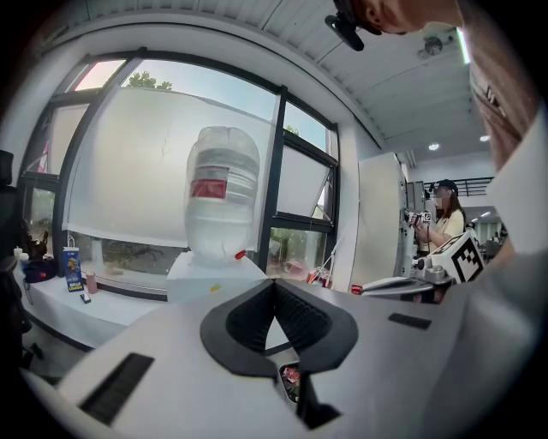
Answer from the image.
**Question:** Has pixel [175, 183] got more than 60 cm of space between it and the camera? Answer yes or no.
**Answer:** yes

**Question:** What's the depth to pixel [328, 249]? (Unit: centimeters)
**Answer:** 148.1 cm

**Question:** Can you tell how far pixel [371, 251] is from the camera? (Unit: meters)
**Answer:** 1.068 m

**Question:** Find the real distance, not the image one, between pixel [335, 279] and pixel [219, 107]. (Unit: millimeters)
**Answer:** 2116 mm

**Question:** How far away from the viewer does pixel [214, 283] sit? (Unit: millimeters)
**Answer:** 307 mm

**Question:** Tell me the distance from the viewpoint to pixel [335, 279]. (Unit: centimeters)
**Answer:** 134.7 cm

